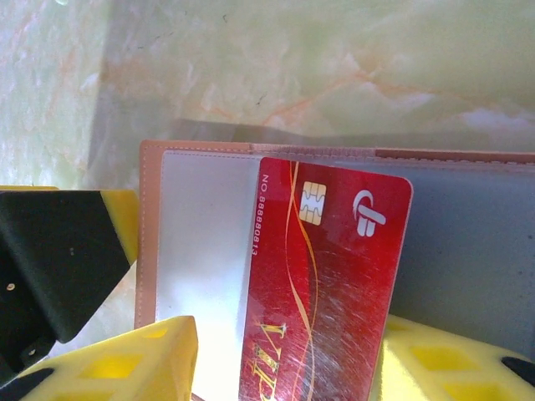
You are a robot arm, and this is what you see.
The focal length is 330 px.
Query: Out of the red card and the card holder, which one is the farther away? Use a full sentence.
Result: Of the two, the red card and the card holder, the farther is the card holder.
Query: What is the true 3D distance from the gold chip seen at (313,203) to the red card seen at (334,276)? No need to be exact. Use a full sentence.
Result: The 3D distance between the gold chip and the red card comes to 2cm.
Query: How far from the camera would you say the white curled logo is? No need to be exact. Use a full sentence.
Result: The depth at the white curled logo is 7cm.
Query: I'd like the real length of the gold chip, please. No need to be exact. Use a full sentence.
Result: The longest measurement of the gold chip is around 1cm.
